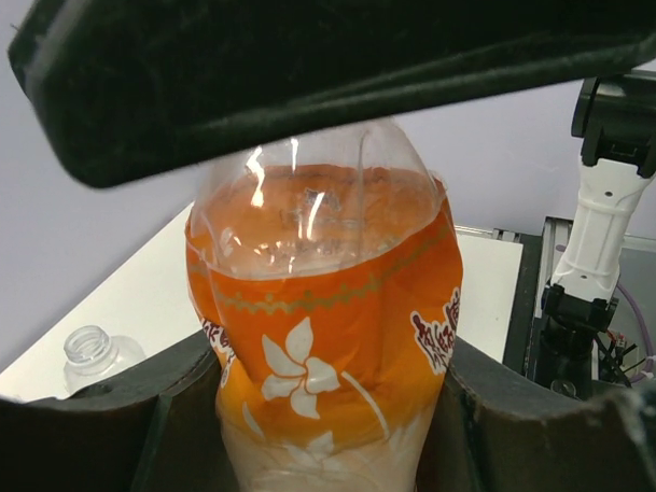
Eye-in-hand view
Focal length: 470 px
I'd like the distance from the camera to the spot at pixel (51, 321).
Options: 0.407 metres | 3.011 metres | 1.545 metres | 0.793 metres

0.793 metres

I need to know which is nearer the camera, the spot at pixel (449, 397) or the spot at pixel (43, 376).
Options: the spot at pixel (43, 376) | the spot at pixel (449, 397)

the spot at pixel (449, 397)

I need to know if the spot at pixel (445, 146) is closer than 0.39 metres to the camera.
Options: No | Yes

No

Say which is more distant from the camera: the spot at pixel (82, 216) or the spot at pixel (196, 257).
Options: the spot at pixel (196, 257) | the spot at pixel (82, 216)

the spot at pixel (82, 216)

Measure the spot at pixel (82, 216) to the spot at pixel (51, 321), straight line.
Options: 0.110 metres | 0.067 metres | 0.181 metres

0.181 metres

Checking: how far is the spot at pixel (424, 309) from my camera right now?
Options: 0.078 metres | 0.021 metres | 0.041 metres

0.078 metres

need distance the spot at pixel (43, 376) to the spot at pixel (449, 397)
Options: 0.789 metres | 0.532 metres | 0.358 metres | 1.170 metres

0.789 metres

